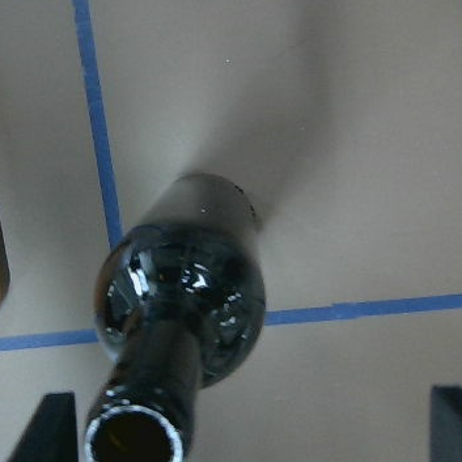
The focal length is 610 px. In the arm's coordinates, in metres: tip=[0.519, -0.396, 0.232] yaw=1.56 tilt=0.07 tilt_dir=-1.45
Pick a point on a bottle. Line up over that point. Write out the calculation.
Bottle: at (179, 305)
Where the gripper would land: (249, 298)
Gap right in the image ≈ -0.025 m
Gap up in the image ≈ 0.004 m
Image right, in the arm's axes = (cos(yaw), sin(yaw)) = (cos(1.56), sin(1.56)) = (0.011, 1.000)
Image up, in the arm's axes = (-sin(yaw), cos(yaw)) = (-1.000, 0.011)
Move = gap right × image right + gap up × image up = -0.025 × (0.011, 1.000) + 0.004 × (-1.000, 0.011) = (-0.004, -0.025) m
New position = tip + move = (0.519, -0.396) + (-0.004, -0.025) = (0.515, -0.421) m
Distance to move = √((-0.004)² + (-0.025)²) = 0.025 m
Lined up to begin with (within 0.02 m)? 0.025 ≥ 0.02, so no
